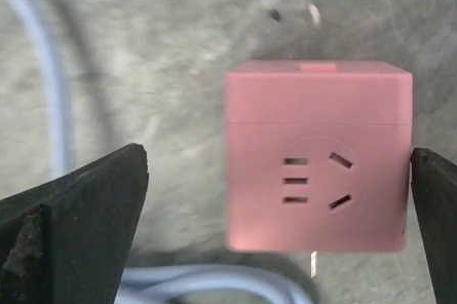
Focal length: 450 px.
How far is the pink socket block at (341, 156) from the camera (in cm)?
14.1
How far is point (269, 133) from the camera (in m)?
0.14
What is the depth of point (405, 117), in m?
0.14
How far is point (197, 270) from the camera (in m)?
0.19
